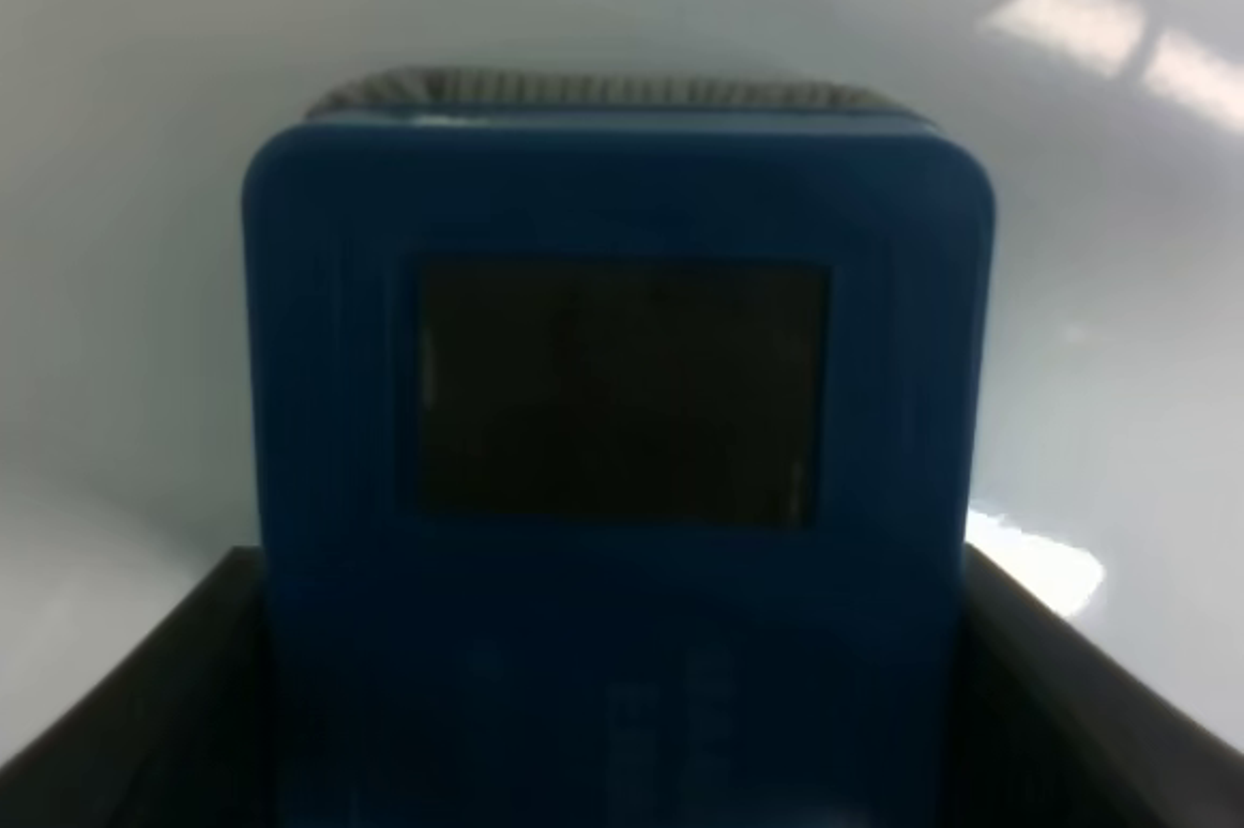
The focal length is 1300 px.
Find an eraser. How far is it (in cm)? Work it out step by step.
Location: (613, 366)
Opposite edges: (260, 480), (966, 480)
Size in pixels = 966 − 260 = 706 px
Physical size ≈ 5.2 cm
Depth = focal length × physical size ÷ size in pixels = 1300 × 5.2 ÷ 706 = 9.6 cm
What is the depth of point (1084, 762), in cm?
8.3
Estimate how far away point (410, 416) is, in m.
0.096
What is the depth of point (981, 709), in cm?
9.8
